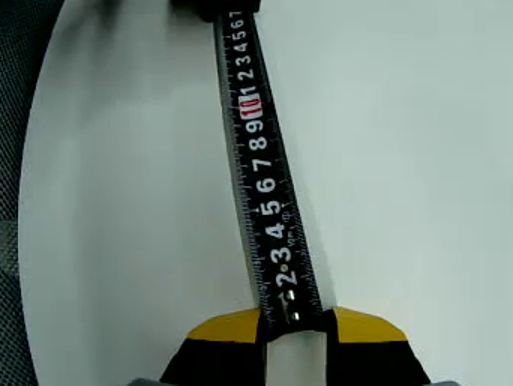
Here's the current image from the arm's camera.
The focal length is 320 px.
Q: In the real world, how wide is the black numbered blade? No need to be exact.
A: About 22 millimetres.
